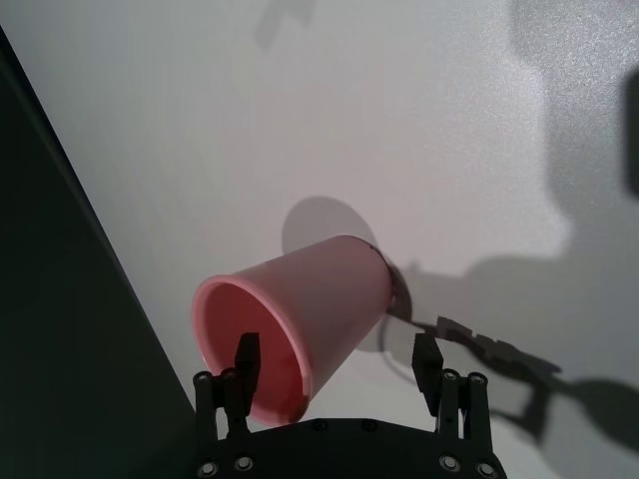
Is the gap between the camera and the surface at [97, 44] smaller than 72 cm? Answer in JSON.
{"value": true}
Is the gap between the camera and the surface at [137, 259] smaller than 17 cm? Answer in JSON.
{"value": false}
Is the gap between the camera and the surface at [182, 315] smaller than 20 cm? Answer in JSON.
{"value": false}
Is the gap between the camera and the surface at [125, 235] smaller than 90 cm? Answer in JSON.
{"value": true}
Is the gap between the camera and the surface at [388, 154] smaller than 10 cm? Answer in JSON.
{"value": false}
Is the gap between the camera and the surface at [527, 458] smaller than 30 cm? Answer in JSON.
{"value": true}
